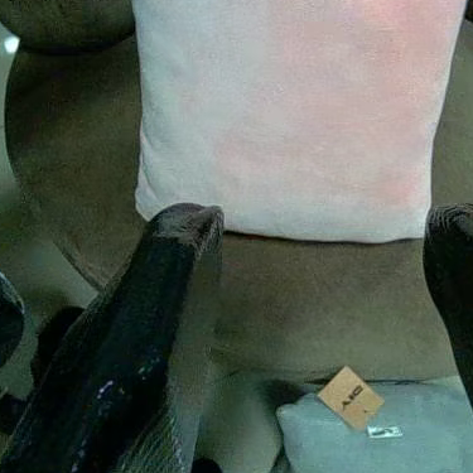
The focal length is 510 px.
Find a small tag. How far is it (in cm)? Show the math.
Pixel: (352, 395)
Edge pixels: (330, 380), (370, 416)
Size in the image = sqrt((370 - 330)**2 + (416 - 380)**2) = 54 px
True size ~ 4.4 cm
Depth = focal length * true size / size in the image = 510 * 4.4 / 54 = 41.6 cm
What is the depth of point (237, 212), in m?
0.400
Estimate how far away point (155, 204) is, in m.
0.413
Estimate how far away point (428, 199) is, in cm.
41.1
